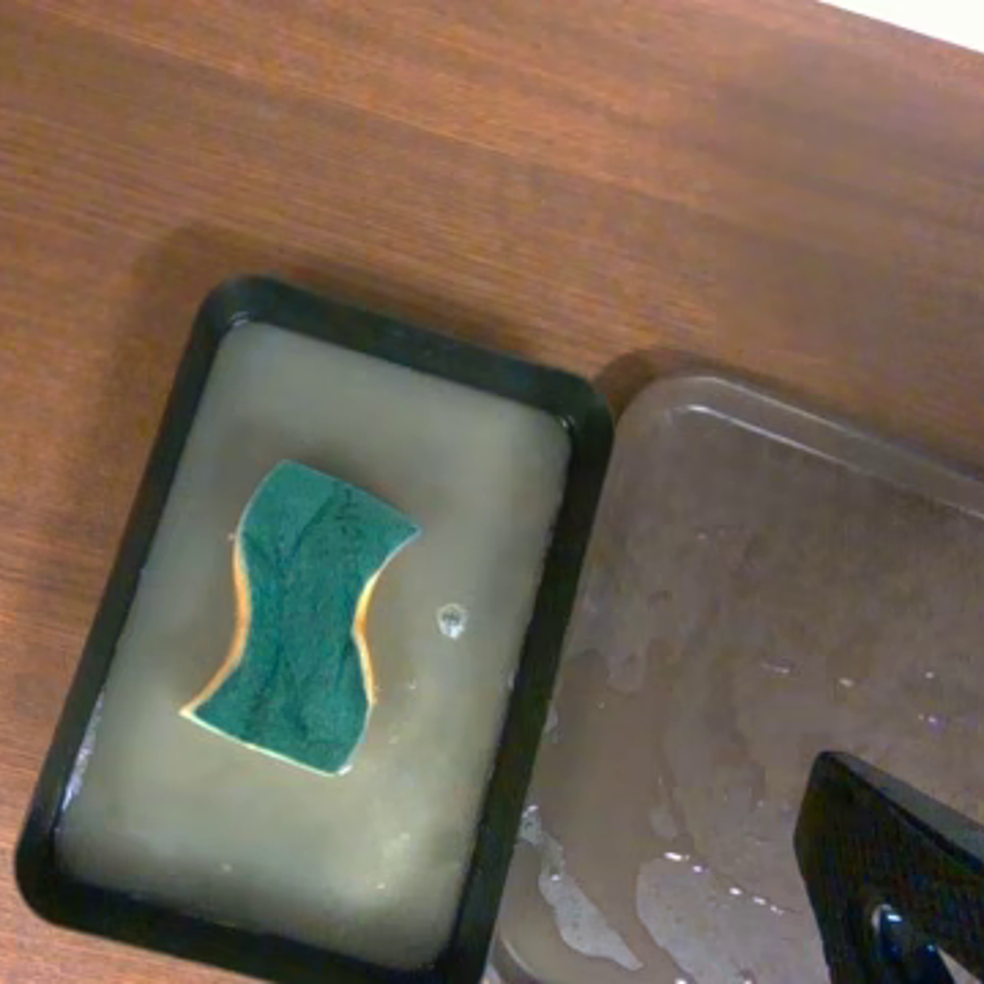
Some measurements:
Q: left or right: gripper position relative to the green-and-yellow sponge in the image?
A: right
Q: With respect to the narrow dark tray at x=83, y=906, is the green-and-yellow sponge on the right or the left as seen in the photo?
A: right
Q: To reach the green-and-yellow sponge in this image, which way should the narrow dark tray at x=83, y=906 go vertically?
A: up
